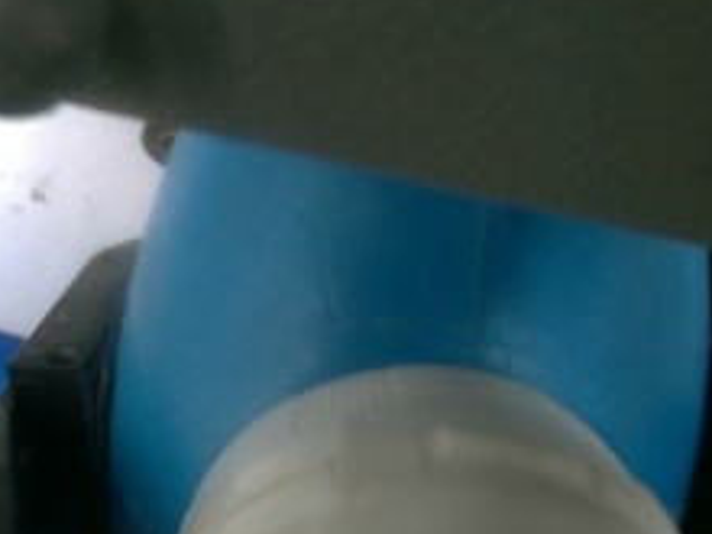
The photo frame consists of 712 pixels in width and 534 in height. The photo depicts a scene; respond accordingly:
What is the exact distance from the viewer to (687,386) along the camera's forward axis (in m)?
0.077

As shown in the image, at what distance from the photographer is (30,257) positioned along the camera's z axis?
33.7 centimetres

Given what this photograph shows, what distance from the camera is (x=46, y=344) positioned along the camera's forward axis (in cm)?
7.8

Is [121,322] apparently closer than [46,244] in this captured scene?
Yes

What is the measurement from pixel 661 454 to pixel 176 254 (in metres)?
0.054

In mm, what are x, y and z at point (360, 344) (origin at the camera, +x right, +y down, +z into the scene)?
(0, 7, 65)

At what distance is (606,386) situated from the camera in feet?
0.234

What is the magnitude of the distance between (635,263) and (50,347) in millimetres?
63

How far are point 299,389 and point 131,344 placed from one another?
0.022m

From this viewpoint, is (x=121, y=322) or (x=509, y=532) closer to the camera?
(x=509, y=532)

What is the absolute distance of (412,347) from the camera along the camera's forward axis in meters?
0.065

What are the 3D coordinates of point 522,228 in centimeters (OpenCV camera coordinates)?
(1.5, -0.4, 6.7)

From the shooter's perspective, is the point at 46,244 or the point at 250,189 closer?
the point at 250,189

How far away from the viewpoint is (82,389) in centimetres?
7.4

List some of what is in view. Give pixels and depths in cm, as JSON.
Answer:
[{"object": "white cap", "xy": [432, 496], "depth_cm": 5.2}]

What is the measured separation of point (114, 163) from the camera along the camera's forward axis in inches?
12.74

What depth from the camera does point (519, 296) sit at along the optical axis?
0.067 meters
